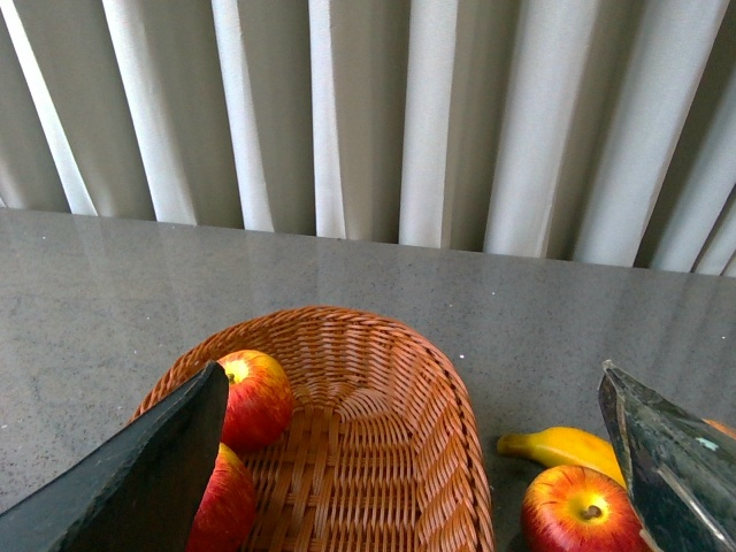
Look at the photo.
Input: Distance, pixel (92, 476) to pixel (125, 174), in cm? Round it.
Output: Approximately 79 centimeters.
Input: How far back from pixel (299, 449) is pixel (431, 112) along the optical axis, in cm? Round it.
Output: I'd say 22 centimeters.
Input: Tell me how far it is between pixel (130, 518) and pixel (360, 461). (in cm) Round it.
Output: Estimated: 29 centimeters.
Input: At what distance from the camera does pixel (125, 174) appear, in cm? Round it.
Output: Roughly 74 centimeters from the viewpoint.
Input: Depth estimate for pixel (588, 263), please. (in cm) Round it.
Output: The camera is 66 centimeters from pixel (588, 263).
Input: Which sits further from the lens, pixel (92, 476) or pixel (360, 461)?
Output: Pixel (360, 461) is the more distant one.
